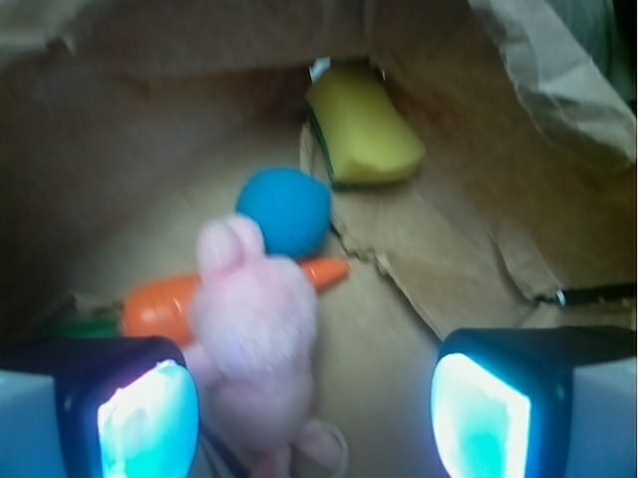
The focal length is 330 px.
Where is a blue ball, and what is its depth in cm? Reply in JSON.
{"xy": [286, 201], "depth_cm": 12.7}
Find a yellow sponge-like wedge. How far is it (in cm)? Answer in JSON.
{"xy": [371, 144], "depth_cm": 14.1}
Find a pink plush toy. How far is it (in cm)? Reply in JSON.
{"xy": [253, 309], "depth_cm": 9.7}
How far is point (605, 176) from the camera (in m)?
0.098
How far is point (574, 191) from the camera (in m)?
0.118
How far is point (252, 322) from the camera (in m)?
0.096
